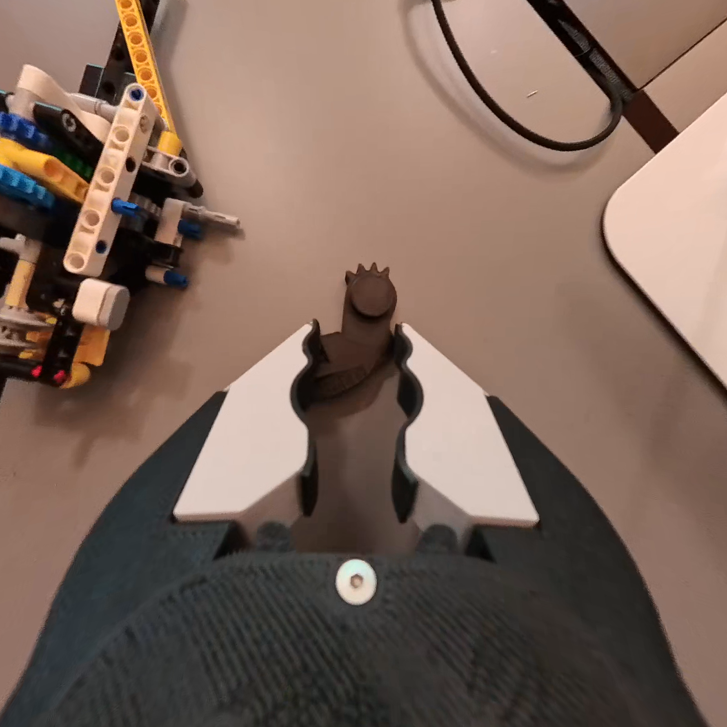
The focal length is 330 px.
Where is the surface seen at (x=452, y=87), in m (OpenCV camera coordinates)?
(0.048, -0.149, 0.173)

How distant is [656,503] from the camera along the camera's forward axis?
172 mm

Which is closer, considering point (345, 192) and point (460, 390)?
point (460, 390)

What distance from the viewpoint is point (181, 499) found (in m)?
0.066

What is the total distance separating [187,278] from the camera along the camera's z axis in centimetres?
15.3

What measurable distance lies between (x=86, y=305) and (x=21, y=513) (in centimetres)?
10.2

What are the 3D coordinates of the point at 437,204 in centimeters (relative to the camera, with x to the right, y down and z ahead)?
(3.8, -8.3, 16.9)

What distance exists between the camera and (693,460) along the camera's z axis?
0.175 m

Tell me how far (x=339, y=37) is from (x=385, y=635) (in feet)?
0.794

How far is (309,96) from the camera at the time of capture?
16.4cm

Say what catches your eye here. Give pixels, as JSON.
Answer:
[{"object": "black cable", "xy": [516, 125]}]

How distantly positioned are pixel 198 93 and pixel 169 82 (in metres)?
0.015

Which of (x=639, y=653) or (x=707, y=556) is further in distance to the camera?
(x=707, y=556)

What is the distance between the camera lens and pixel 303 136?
0.163 meters

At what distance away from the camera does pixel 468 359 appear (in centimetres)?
16.6

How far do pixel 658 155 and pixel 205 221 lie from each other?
9.54 inches

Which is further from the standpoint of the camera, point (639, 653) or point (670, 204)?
point (670, 204)

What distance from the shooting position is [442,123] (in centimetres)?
17.1
